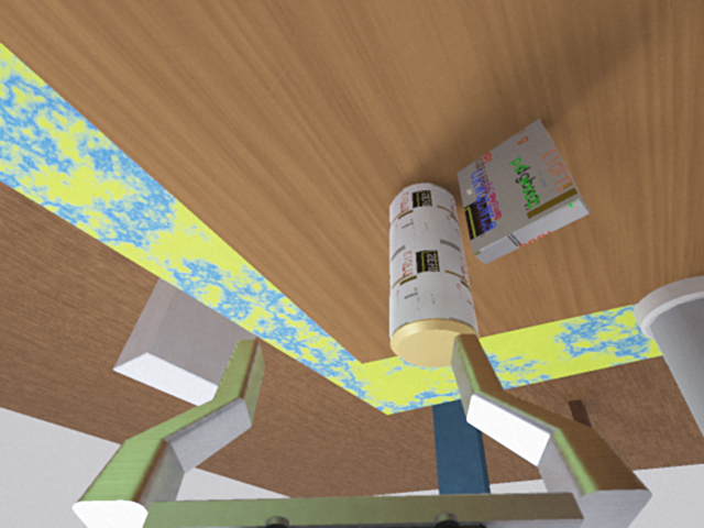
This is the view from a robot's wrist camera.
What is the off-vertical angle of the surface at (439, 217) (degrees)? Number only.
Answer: 0
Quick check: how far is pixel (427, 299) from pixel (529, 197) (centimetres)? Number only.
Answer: 8.6
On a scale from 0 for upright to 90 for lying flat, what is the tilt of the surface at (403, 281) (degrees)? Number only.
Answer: 0
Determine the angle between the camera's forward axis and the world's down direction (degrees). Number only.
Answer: 48
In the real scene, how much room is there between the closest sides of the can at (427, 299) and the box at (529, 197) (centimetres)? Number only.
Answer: 1.3
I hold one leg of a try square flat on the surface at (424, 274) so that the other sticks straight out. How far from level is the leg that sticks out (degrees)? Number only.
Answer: 0
